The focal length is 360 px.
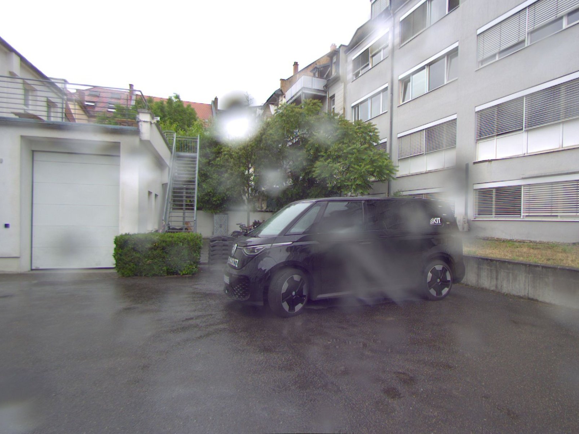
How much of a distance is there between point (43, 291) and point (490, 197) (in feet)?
51.3

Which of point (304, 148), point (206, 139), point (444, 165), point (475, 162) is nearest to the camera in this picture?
point (475, 162)

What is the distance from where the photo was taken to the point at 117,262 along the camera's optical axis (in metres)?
8.88

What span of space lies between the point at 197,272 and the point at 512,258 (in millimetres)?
7373

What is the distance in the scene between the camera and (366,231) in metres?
6.08

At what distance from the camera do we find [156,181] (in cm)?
1526

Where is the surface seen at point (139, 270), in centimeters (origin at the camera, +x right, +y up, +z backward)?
(-366, -126, -896)

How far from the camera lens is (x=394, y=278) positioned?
20.5ft

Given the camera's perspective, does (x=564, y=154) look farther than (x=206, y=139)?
No

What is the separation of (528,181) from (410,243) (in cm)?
856

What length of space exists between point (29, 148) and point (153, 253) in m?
5.29

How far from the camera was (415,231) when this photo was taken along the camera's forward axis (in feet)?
21.4

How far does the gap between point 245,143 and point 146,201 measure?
19.5ft

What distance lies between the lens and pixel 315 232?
19.2ft

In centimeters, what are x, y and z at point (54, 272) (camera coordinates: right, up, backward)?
(-674, -153, -1063)

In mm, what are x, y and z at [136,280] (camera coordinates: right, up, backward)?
(-3706, -1487, -8892)

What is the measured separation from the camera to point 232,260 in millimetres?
6064

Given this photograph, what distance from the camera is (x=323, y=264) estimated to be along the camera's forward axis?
5.84m

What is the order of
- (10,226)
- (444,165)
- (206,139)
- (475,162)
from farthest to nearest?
(206,139)
(444,165)
(475,162)
(10,226)

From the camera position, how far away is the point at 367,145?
18.6 m

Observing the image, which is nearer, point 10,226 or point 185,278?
point 185,278

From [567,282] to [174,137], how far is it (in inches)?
813
